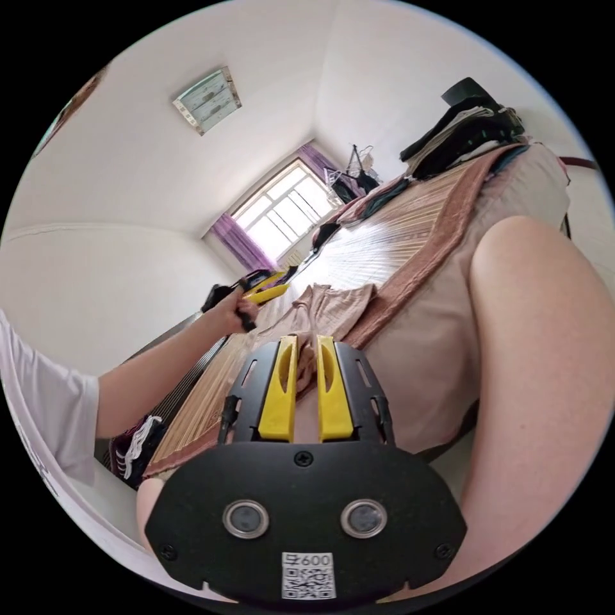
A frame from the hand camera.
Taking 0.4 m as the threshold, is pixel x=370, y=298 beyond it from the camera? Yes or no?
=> no
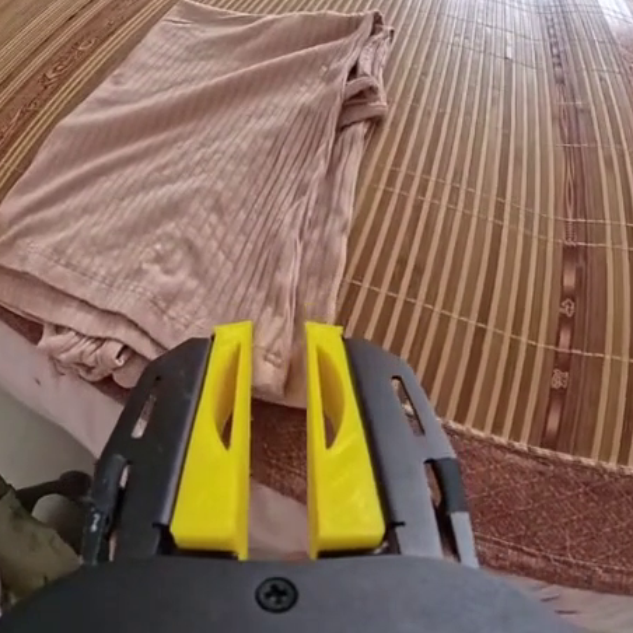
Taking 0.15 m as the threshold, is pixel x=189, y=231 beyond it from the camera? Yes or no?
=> yes
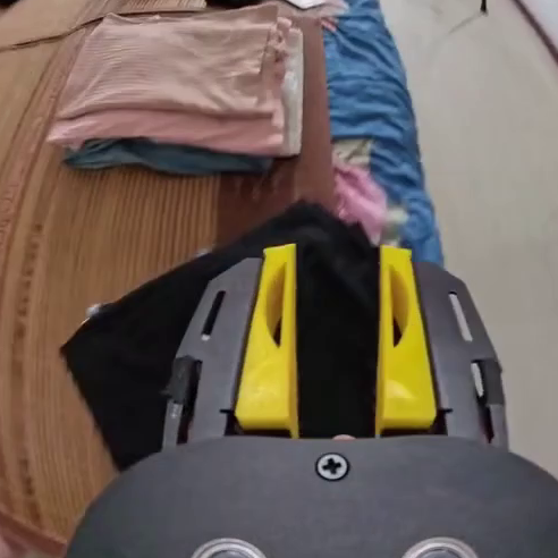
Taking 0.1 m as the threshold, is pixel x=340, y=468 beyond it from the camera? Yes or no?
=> no
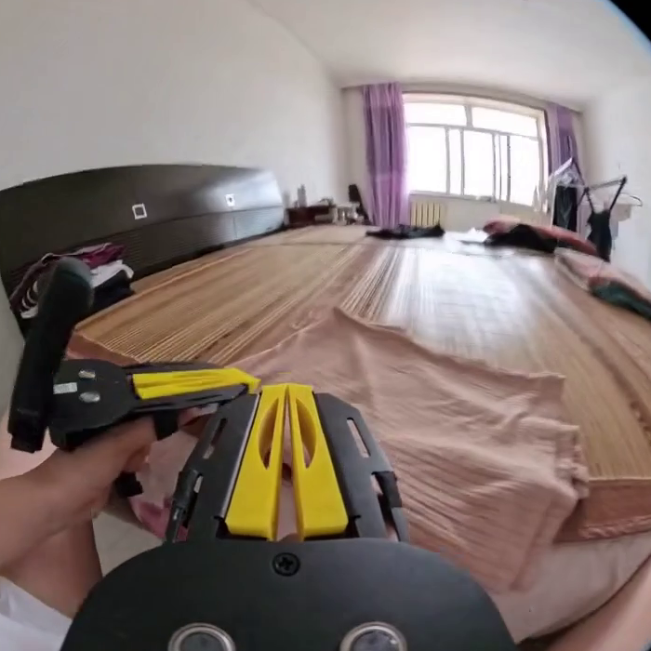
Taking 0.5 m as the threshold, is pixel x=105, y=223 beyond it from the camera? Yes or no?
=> yes
